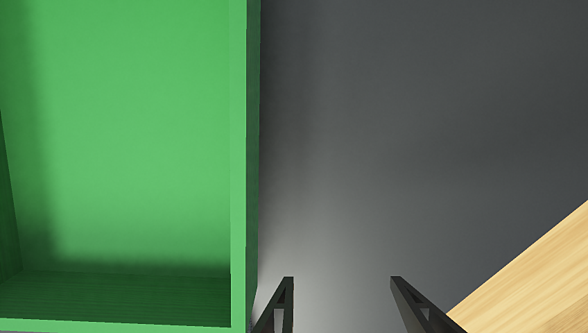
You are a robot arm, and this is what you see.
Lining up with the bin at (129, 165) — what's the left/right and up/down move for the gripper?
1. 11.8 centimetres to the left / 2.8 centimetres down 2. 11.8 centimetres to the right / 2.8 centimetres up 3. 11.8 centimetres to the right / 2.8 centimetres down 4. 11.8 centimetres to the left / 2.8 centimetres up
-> 4.
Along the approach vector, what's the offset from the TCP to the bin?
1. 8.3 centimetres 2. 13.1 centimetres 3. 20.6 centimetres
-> 1.
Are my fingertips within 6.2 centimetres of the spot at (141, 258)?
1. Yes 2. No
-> 2.
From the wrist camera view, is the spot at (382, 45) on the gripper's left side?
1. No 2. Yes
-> 1.
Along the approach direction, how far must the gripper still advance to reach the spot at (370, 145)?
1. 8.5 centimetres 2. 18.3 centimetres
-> 1.
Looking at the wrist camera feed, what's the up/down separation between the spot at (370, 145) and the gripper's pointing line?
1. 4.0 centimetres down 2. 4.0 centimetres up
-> 2.
